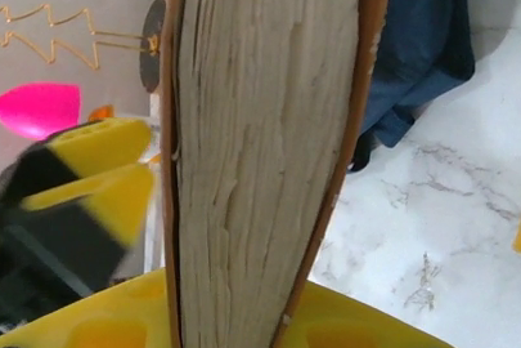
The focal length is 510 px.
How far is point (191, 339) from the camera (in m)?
0.06
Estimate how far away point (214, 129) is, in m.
0.06
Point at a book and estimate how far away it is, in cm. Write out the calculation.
Position in the image: (274, 84)
Endpoints: (163, 87), (363, 101)
Size in pixels = sqrt((363 - 163)^2 + (101 - 87)^2) = 200 px
Real size ≈ 2.2 cm
Depth = focal length * real size / size in pixels = 510 * 2.2 / 200 = 5.6 cm
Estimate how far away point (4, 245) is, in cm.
24.1
